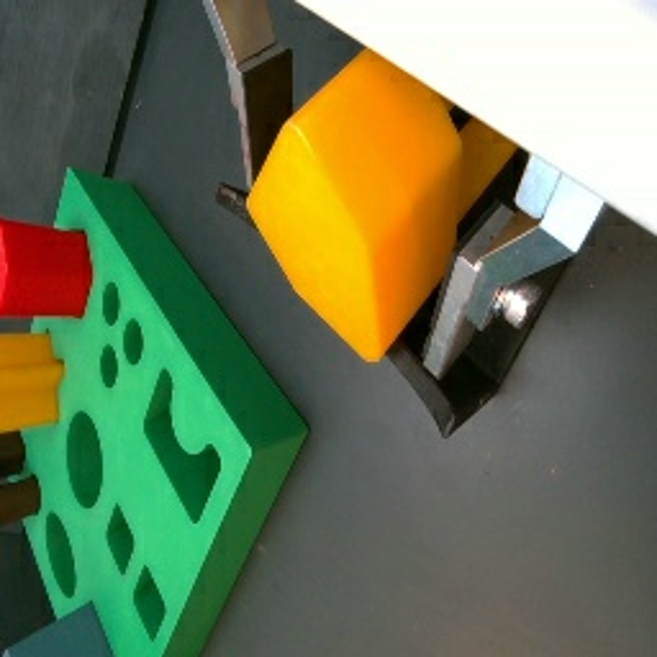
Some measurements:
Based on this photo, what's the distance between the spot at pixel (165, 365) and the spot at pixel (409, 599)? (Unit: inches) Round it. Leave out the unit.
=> 7
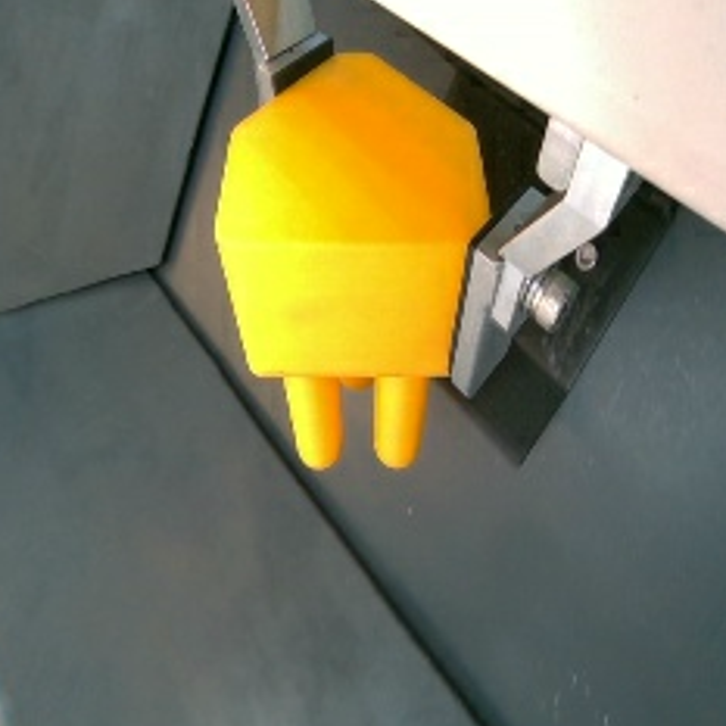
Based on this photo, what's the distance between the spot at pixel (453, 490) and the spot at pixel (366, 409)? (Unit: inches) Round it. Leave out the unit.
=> 3
